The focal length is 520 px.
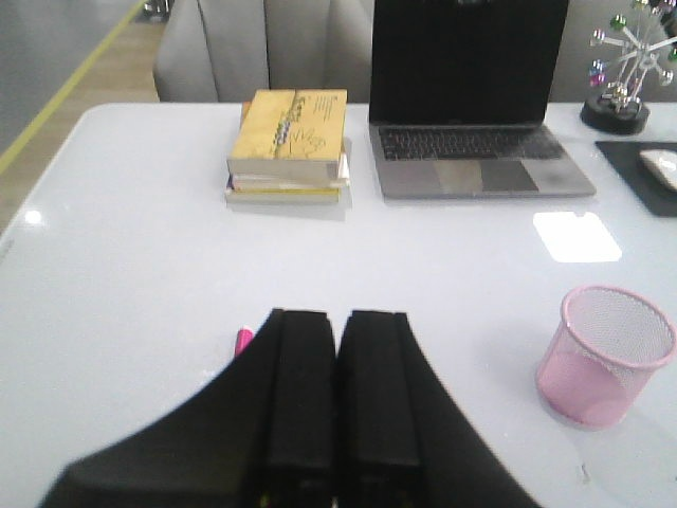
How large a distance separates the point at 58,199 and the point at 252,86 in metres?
0.59

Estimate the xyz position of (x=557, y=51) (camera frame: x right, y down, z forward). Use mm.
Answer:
(347, -284, 830)

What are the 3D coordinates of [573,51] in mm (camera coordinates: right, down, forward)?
(487, -372, 1085)

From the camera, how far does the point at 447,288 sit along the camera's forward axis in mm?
590

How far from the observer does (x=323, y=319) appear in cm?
11.5

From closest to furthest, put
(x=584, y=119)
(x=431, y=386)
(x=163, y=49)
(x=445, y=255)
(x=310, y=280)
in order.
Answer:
(x=431, y=386) → (x=310, y=280) → (x=445, y=255) → (x=584, y=119) → (x=163, y=49)

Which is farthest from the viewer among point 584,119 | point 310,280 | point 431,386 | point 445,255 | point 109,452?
point 584,119

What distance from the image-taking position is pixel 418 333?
53.9 cm

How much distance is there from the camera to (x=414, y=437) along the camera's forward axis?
77mm

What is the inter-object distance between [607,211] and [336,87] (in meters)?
0.66

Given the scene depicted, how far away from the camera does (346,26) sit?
1.11m

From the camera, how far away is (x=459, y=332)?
0.54 m

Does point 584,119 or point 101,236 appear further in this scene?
point 584,119

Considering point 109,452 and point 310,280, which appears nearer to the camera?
point 109,452

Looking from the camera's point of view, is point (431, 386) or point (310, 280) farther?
point (310, 280)

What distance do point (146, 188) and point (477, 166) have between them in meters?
0.48

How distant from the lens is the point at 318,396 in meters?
0.09

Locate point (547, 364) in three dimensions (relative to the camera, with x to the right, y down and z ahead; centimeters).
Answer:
(18.8, 12.1, 47.2)

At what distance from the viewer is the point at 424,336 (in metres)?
0.54

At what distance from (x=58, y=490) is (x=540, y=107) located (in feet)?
3.03

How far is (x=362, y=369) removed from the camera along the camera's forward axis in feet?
0.31

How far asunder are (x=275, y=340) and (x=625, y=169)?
829 millimetres

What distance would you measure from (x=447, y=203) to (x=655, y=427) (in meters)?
0.35
